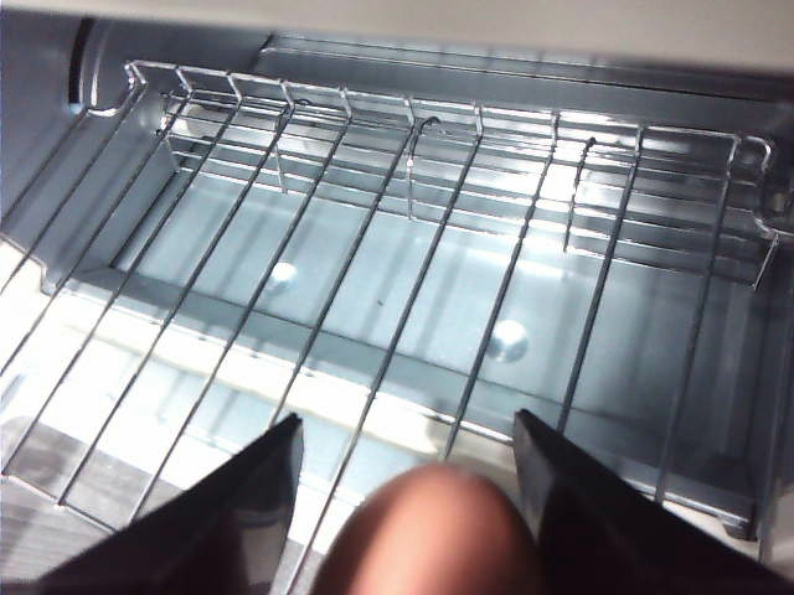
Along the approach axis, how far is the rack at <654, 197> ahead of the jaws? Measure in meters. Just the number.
0.119
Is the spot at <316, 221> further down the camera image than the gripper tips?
no
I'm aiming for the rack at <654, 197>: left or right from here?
right
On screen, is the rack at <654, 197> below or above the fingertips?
above
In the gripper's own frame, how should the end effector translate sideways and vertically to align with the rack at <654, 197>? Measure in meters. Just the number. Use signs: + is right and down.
(0.098, -0.027)
